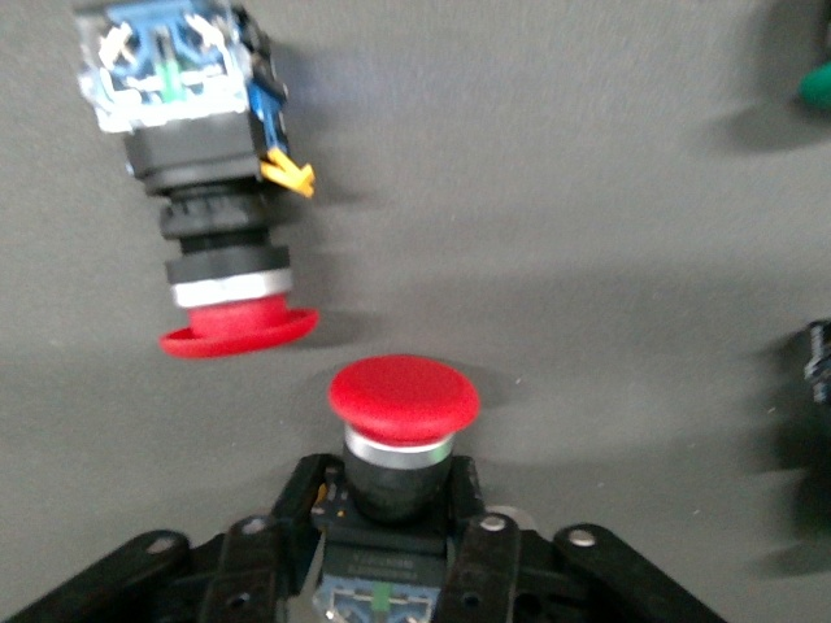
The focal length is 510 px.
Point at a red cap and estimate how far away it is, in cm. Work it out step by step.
Pixel: (396, 399)
Edge pixels: (330, 400), (478, 400)
Size in the image = 478 - 330 = 148 px
Physical size ≈ 3.8 cm
Depth = focal length * physical size / size in the image = 510 * 3.8 / 148 = 13.1 cm
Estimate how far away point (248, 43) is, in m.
0.11
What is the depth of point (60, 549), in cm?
16.9
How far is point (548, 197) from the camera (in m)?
0.14
